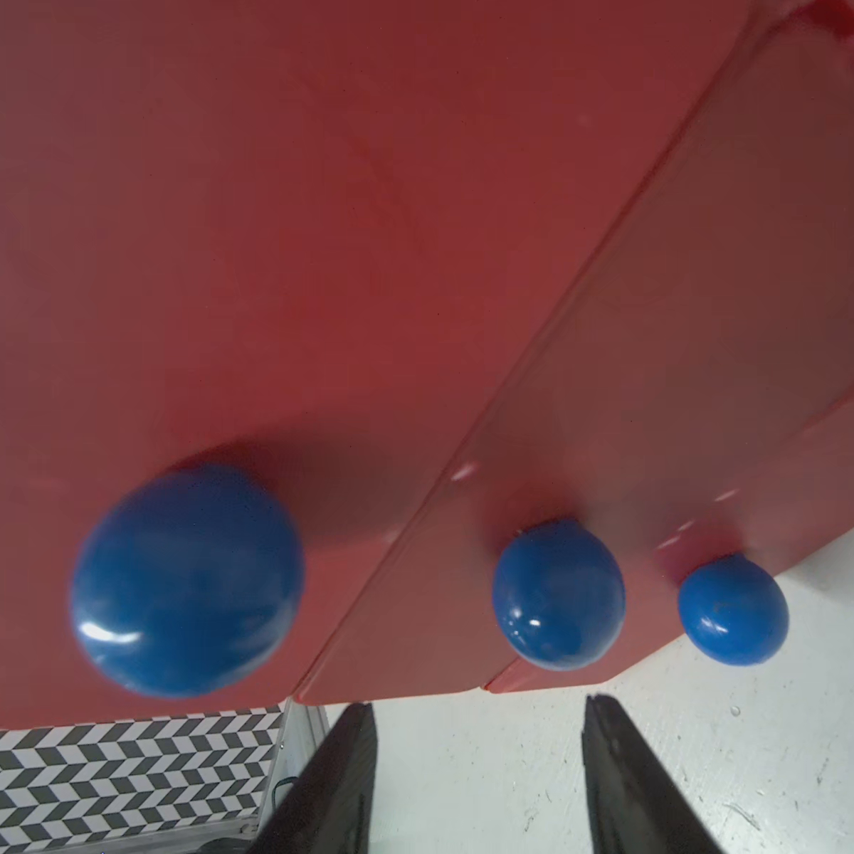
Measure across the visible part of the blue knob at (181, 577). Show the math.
Actual size ≈ 2.9 cm
Opposite edges: (112, 508), (264, 660)
Size in the image = sqrt((264 - 112)^2 + (660 - 508)^2) = 215 px
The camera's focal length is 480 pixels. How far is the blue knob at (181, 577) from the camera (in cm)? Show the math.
Distance = focal length * actual size / size in the image = 480 * 2.9 / 215 = 6.5 cm
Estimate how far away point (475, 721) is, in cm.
28.7
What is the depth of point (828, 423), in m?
0.107
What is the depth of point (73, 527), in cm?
7.1
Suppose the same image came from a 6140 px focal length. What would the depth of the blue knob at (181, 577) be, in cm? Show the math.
Distance = focal length * actual size / size in the image = 6140 * 2.9 / 215 = 82.8 cm
